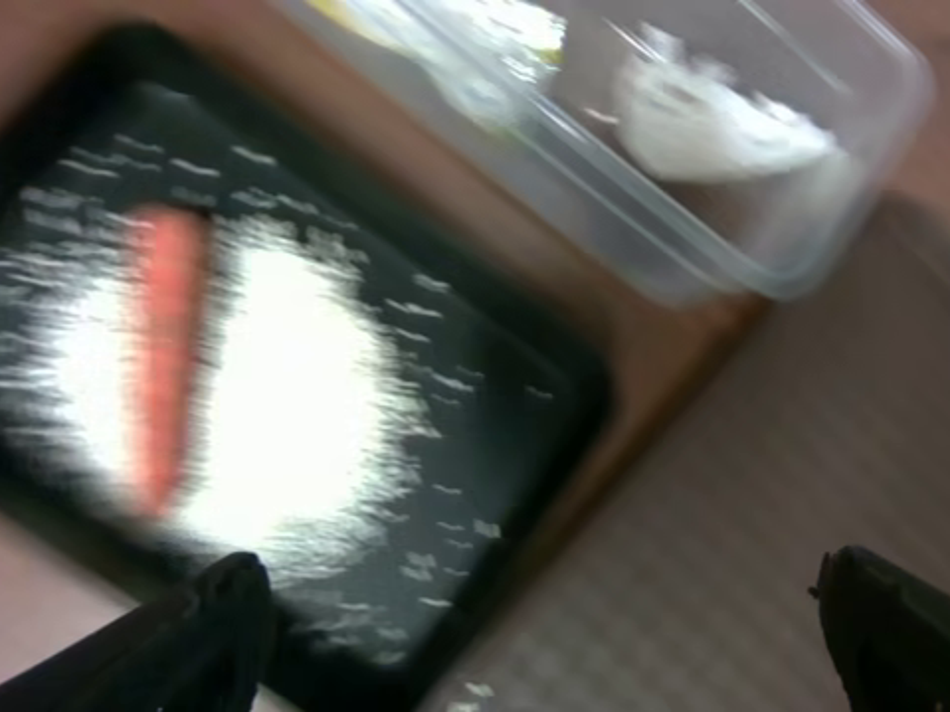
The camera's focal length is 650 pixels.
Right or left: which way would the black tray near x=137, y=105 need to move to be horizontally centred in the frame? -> right
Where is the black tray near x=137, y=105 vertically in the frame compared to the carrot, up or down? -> up
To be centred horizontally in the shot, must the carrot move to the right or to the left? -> right
